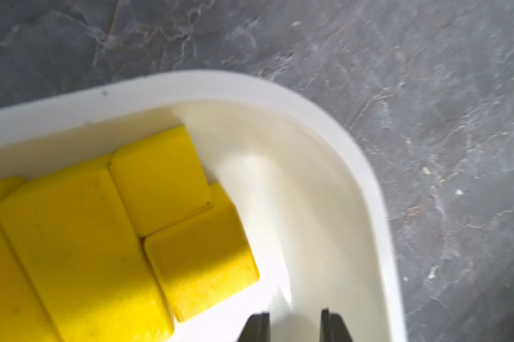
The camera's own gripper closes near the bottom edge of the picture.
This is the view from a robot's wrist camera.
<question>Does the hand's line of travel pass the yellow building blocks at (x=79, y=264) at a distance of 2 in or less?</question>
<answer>No.</answer>
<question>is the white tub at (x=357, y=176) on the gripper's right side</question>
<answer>Yes.</answer>
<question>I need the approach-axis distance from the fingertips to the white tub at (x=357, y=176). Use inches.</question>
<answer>0.5 in or so.</answer>
